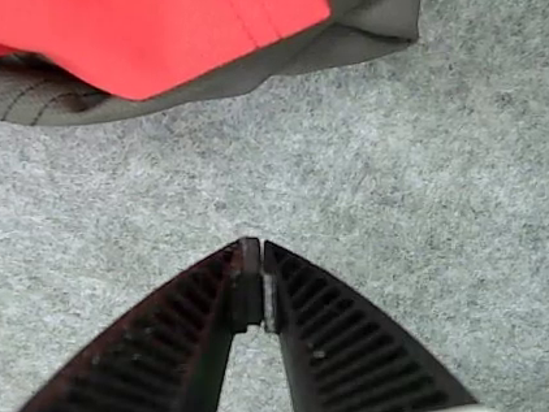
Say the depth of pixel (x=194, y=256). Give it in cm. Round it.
That's 23 centimeters.
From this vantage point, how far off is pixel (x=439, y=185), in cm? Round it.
Somewhere near 21 centimeters.
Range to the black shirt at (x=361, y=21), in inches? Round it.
6 inches, roughly.
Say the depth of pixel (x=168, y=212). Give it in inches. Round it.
Close to 9 inches.
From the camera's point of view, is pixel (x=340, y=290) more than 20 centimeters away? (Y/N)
N.
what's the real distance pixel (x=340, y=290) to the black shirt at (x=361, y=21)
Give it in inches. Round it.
About 3 inches, straight-line.
